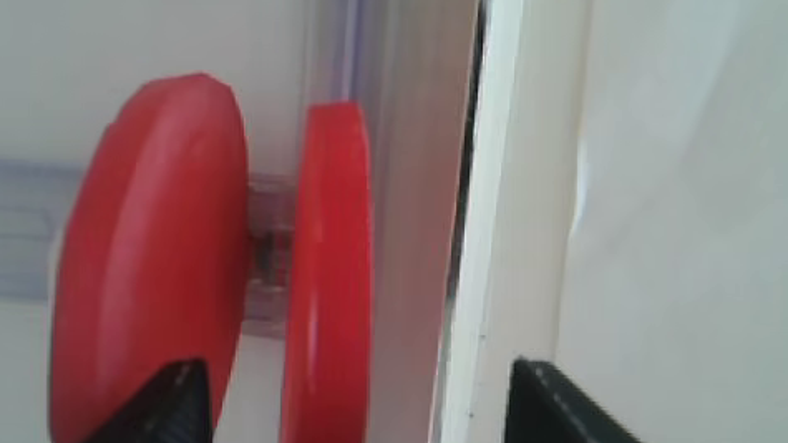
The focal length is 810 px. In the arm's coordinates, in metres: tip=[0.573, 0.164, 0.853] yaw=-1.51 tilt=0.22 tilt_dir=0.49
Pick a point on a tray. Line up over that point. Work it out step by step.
Tray: at (398, 259)
Spot straight below the gripper: (357, 393)
Offset right in the image ~ 0.004 m
Offset up in the image ~ 0.004 m
Image right, in the arm's axes = (cos(yaw), sin(yaw)) = (cos(-1.51), sin(-1.51)) = (0.061, -0.998)
Image up, in the arm's axes = (-sin(yaw), cos(yaw)) = (0.998, 0.061)
Move = offset right * image right + offset up * image up = 0.004 * (0.061, -0.998) + 0.004 * (0.998, 0.061) = (0.004, -0.004) m
Goal = tip + move = (0.573, 0.164) + (0.004, -0.004) = (0.577, 0.160) m
Distance to move = sqrt(0.004**2 + (-0.004)**2) = 0.006 m
Lined up before the move (within 0.02 m)? 0.006 < 0.02, so yes
